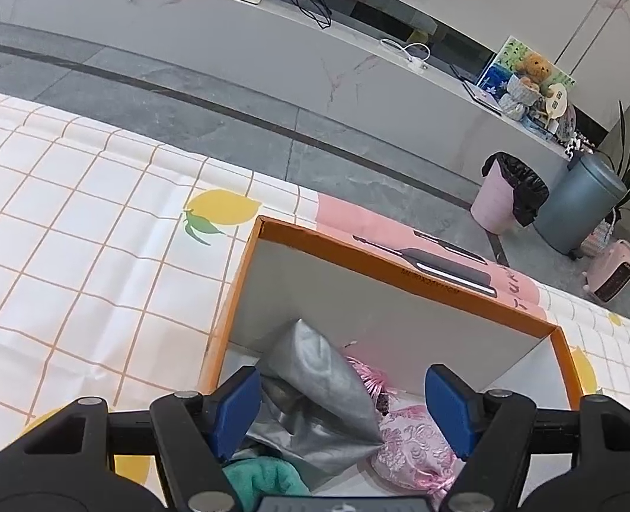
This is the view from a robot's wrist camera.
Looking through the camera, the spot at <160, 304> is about 0.29m away.
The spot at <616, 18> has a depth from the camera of 1.36m.
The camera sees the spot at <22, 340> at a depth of 0.23m.
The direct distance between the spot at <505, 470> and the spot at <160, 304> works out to 0.26m.
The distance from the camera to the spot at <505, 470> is 0.06m.
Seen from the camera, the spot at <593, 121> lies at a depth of 1.73m.
